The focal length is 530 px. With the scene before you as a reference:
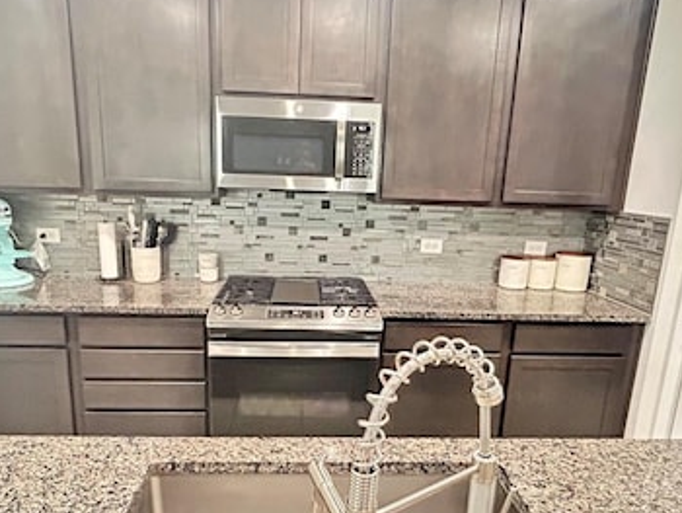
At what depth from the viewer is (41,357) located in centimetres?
220

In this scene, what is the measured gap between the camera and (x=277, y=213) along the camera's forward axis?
2.75 metres

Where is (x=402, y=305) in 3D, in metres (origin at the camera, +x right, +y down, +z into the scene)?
(0.28, 0.23, 2.43)

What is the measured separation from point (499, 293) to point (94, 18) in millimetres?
2233

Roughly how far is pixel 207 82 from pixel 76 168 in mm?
698

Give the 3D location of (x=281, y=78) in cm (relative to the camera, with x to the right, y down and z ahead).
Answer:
(-27, -77, 238)

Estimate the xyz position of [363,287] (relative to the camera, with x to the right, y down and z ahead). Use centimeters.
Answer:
(11, 17, 263)

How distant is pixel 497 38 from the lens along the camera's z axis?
8.05 feet

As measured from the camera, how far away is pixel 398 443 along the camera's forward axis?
46.2 inches

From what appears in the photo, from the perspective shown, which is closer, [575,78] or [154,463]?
[154,463]

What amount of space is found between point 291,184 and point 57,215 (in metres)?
1.23

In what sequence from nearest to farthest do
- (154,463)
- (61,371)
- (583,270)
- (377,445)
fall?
1. (377,445)
2. (154,463)
3. (61,371)
4. (583,270)

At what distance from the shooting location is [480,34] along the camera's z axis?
2446 millimetres

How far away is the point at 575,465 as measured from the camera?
43.0 inches

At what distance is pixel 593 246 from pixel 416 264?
92 cm

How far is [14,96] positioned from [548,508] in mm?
2496

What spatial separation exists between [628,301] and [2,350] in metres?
2.81

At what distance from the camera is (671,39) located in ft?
7.76

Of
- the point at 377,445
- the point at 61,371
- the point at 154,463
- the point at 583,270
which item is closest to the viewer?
the point at 377,445

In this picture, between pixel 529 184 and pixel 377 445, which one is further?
pixel 529 184

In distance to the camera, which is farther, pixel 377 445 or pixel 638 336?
pixel 638 336

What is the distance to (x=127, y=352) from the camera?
2238mm

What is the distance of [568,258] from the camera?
2748 mm
